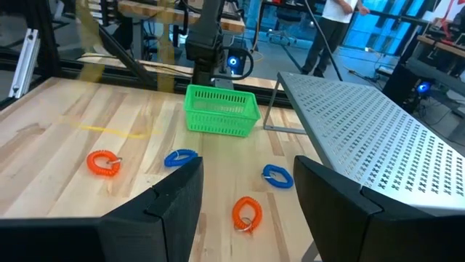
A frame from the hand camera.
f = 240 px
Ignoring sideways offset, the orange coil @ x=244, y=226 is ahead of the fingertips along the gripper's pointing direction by 16 cm.
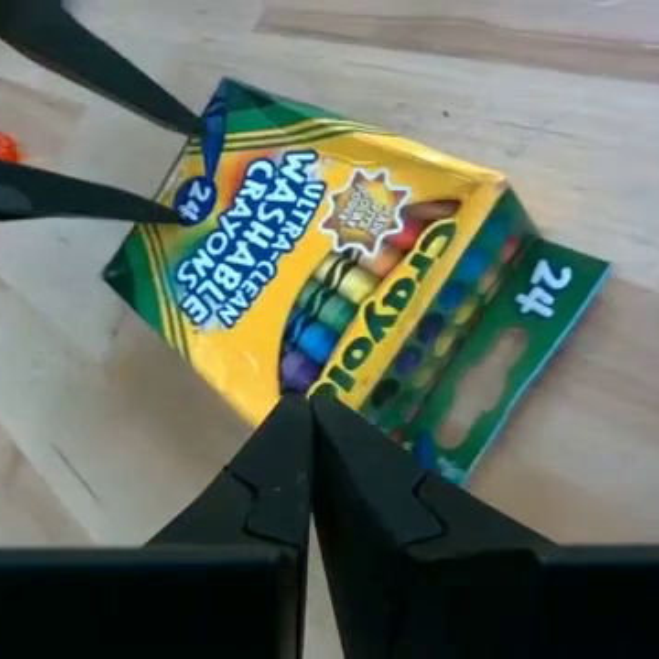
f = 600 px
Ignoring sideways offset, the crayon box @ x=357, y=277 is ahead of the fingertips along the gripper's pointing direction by 3 cm.
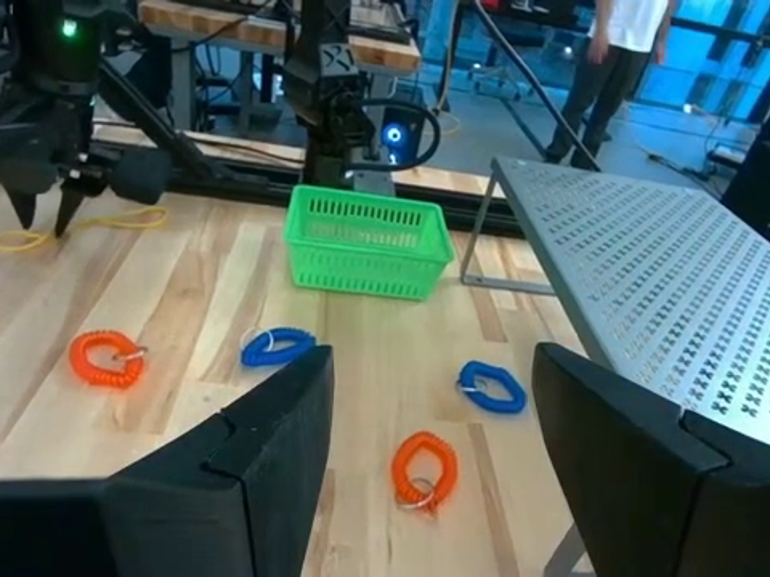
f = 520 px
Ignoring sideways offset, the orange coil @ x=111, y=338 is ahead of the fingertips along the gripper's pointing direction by 25 cm.
